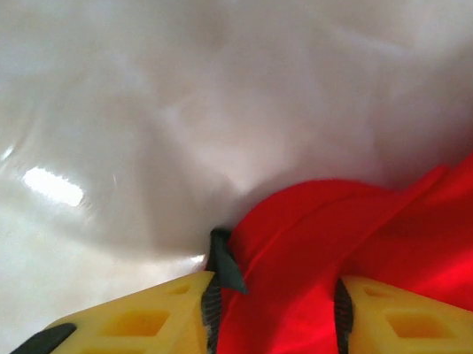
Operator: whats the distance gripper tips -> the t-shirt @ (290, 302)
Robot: ~0.4 inches
